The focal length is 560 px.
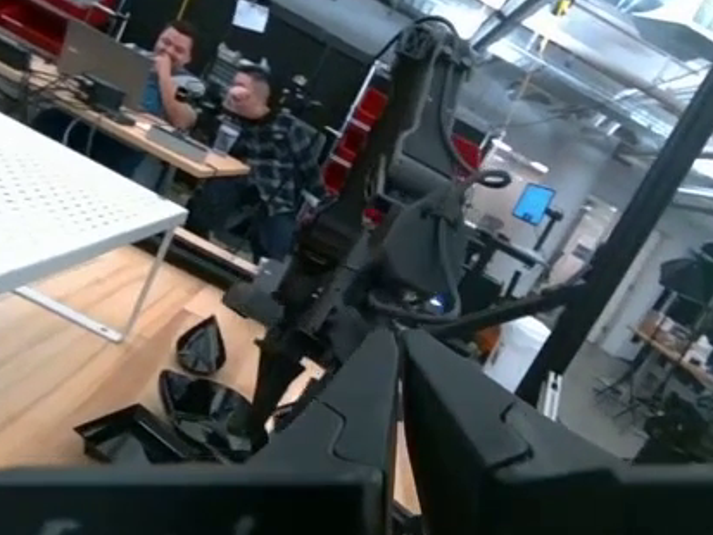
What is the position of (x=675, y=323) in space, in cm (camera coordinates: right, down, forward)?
(216.1, 37.9, 378.3)

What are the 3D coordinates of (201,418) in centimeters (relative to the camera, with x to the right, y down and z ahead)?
(-12.4, 12.0, 44.4)

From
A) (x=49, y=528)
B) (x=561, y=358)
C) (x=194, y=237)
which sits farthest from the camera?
(x=194, y=237)

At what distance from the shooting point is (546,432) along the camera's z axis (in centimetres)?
6.6

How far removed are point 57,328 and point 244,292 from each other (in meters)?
0.190

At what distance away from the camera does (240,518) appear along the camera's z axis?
0.114 ft

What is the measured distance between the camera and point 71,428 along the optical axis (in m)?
0.384

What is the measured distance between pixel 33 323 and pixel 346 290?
0.278m

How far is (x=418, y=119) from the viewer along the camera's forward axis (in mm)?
508

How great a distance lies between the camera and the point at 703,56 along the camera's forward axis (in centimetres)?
336.3

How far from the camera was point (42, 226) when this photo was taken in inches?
12.43

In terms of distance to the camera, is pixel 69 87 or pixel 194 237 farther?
pixel 69 87

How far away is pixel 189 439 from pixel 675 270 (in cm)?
425.1

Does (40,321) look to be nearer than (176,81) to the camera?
Yes

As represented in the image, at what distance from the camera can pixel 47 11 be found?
3137mm

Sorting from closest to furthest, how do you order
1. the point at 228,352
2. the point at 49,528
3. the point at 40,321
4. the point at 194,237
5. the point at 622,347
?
the point at 49,528, the point at 40,321, the point at 228,352, the point at 194,237, the point at 622,347

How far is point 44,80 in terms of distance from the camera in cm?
215.4

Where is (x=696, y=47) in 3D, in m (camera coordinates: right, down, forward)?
(2.023, -1.311, 3.302)

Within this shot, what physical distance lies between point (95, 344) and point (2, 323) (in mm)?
75

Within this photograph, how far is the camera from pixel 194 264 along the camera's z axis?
0.783 m

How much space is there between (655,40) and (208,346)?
13.074ft

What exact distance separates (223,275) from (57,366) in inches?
14.06

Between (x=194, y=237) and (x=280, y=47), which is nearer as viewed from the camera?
(x=194, y=237)
